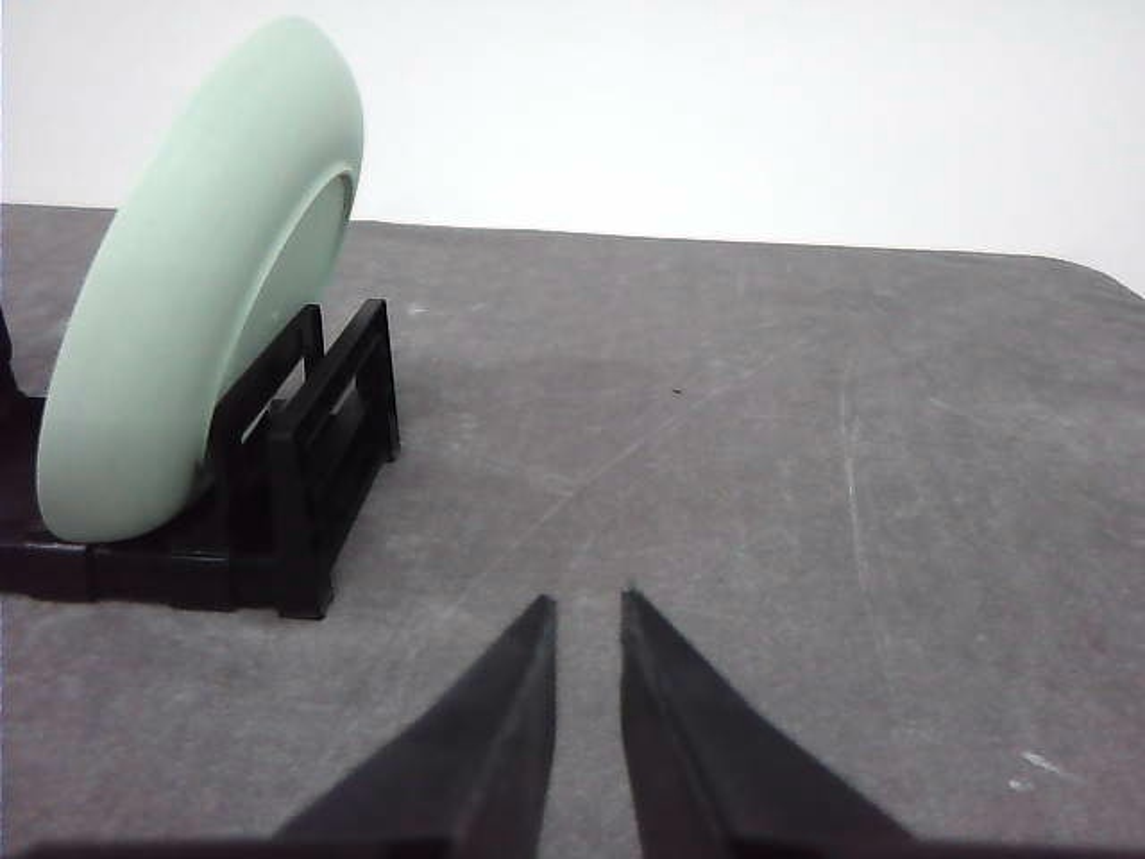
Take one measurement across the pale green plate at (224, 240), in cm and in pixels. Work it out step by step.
Actual size ≈ 17.4 cm
Opposite edges: (46, 524), (340, 60)
Apparent size = sqrt((340 - 46)^2 + (524 - 60)^2) = 549 px
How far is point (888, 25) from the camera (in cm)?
63.5
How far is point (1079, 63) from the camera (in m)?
0.64
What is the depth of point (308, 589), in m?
0.29
